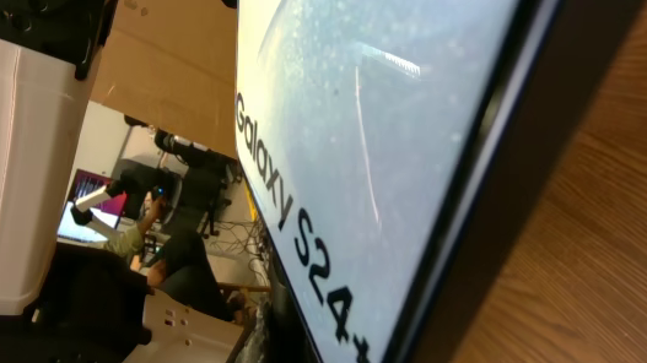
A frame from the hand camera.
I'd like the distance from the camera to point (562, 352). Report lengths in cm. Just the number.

38.3

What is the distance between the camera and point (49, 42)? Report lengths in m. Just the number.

0.185

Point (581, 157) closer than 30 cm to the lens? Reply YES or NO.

NO

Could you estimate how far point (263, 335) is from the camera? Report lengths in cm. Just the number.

7.7

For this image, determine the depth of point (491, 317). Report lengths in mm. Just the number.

450

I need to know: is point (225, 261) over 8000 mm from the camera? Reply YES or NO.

NO

